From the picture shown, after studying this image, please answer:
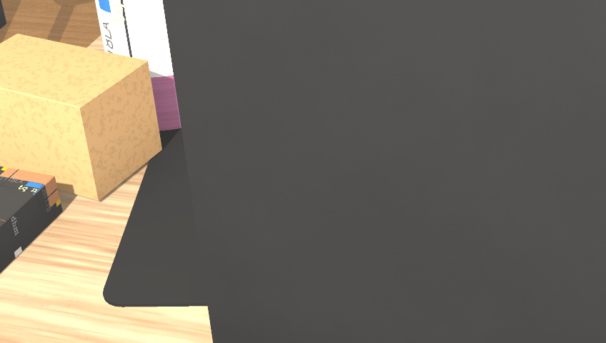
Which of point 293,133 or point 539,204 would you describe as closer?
point 539,204

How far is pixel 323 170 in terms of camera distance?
434 mm

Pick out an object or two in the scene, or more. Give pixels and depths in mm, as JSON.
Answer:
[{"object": "box", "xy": [75, 113], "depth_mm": 616}]

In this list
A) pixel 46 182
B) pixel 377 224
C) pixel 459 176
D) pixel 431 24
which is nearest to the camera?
pixel 431 24

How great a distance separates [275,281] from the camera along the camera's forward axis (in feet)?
1.565

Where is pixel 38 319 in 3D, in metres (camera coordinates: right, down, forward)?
(-0.138, 0.077, 0.557)

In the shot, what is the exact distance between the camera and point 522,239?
414mm

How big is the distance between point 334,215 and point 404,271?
38mm

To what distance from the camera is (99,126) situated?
0.631m

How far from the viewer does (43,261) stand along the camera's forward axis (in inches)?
23.65

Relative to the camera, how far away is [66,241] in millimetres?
615

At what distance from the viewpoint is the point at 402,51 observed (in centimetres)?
39.1

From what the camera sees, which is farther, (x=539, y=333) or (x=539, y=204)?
(x=539, y=333)

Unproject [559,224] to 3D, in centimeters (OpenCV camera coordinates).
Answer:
(9.7, 2.0, 40.4)

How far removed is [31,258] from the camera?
60.4 cm

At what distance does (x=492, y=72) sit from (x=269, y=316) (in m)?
0.171

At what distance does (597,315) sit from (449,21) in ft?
0.440

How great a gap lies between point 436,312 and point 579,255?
0.071m
